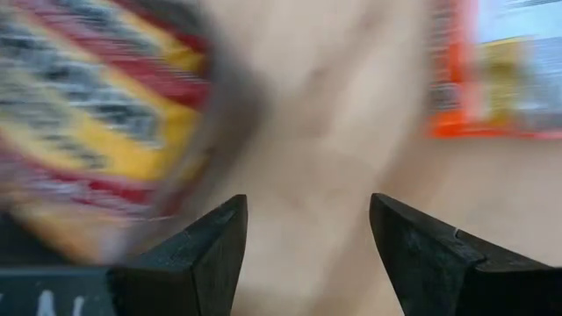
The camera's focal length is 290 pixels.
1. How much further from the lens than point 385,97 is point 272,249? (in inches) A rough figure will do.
1
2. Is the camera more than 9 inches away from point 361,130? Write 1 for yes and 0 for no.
0
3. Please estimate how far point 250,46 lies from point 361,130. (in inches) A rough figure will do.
3
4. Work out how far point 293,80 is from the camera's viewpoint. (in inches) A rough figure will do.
6
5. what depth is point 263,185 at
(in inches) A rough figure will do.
7
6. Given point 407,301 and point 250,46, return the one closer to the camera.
point 407,301
